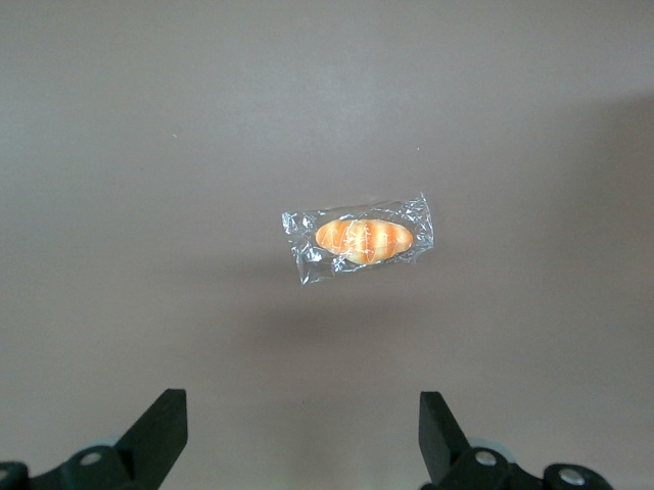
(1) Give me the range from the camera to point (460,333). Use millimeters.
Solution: About 589 millimeters.
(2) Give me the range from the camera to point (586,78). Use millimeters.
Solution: About 523 millimeters.
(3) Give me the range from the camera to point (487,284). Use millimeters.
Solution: About 575 millimeters.
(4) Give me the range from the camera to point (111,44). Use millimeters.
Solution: About 512 millimeters.
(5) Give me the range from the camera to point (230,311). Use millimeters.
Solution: About 581 millimeters.
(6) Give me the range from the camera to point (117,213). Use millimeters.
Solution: About 555 millimeters.
